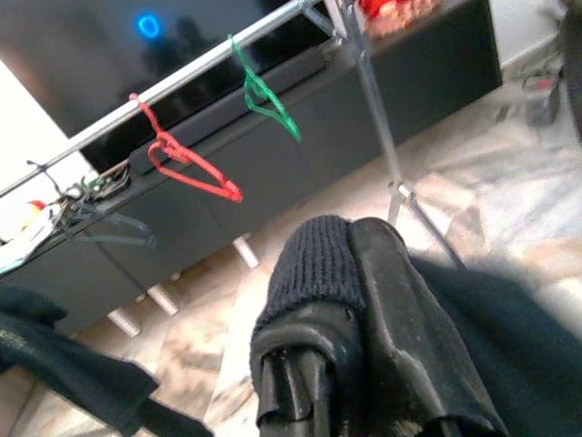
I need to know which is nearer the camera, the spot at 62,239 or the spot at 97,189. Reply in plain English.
the spot at 62,239
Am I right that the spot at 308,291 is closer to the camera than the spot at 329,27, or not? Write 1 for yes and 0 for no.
1
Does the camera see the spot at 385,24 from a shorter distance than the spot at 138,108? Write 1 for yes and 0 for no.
0
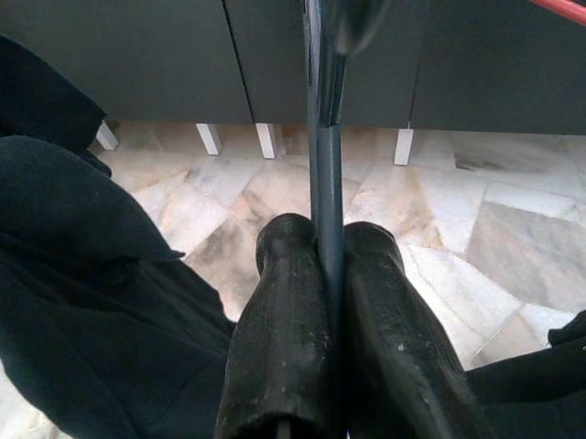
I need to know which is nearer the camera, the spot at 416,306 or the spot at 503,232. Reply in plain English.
the spot at 416,306
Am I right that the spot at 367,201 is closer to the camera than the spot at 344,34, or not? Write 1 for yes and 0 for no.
0
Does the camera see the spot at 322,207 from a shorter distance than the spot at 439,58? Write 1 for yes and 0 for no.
1
